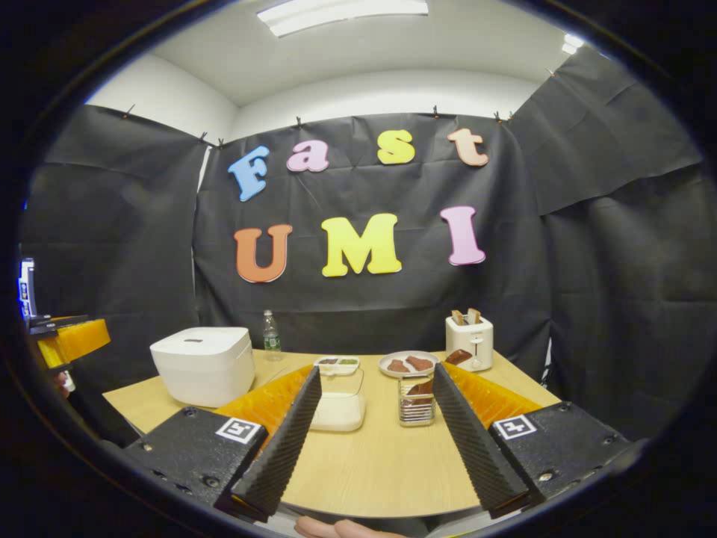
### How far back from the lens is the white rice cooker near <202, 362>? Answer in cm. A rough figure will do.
Somewhere near 40 cm.

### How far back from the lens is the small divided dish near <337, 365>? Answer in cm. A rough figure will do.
Somewhere near 76 cm.

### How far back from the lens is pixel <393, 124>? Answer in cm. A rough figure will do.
Somewhere near 109 cm.

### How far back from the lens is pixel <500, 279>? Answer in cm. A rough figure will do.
Somewhere near 96 cm.

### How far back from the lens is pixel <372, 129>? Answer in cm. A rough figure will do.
Somewhere near 110 cm.

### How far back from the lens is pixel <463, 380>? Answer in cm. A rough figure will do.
Somewhere near 12 cm.

